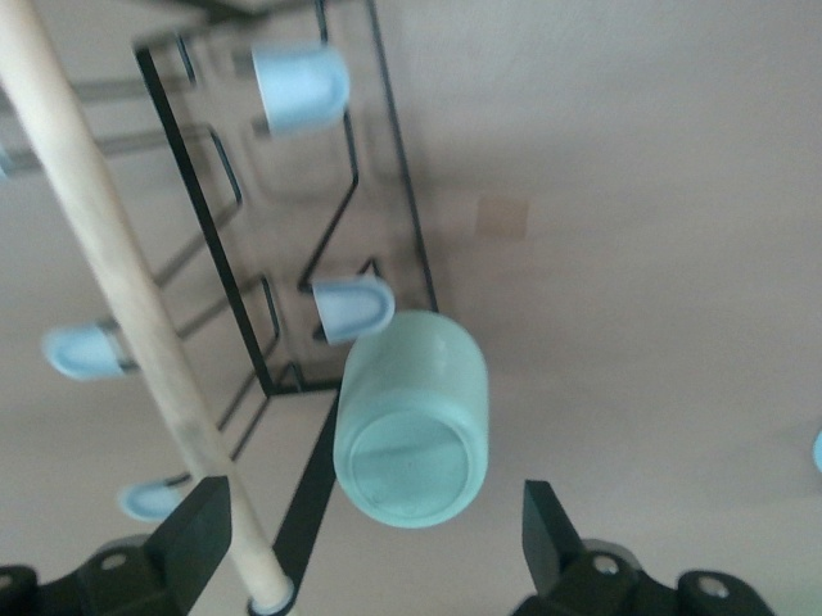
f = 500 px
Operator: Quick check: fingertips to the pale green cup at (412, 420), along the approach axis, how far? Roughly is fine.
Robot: It's 3 centimetres.
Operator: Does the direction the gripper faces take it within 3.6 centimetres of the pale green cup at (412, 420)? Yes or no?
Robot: yes
